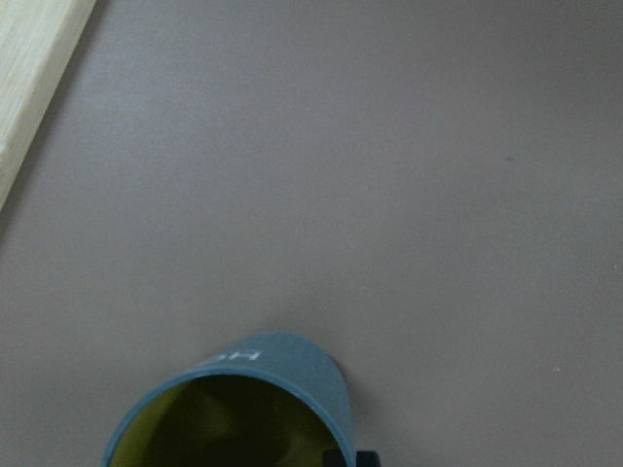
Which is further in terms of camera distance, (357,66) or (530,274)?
(357,66)

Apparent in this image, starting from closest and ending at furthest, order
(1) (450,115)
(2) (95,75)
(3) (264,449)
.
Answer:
1. (3) (264,449)
2. (1) (450,115)
3. (2) (95,75)

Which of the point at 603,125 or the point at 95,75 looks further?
the point at 95,75

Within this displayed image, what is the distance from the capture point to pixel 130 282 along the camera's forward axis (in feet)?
0.841

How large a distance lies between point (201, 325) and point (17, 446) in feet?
0.405

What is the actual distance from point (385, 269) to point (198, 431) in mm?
125

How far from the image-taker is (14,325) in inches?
10.18

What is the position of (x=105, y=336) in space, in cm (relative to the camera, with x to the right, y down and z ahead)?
(-11.7, 5.9, 25.3)

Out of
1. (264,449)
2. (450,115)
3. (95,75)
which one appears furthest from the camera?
(95,75)

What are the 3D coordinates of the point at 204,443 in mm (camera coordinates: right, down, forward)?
(-52, 101, 216)

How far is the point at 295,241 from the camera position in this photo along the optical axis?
25.2 centimetres

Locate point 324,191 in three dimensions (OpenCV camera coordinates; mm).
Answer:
(7, -23, 255)

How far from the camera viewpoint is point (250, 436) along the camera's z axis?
9.20 inches

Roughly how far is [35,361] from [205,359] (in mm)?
99

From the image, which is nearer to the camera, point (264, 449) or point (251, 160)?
point (264, 449)

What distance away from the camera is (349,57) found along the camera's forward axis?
26.4cm

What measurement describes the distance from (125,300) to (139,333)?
0.021m

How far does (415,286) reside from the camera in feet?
0.799

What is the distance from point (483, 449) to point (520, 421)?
0.077 feet

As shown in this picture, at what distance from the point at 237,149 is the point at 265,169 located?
2.1 centimetres

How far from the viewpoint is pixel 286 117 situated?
26.2 centimetres

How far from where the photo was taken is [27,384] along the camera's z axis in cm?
25.3

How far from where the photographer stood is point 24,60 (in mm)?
263
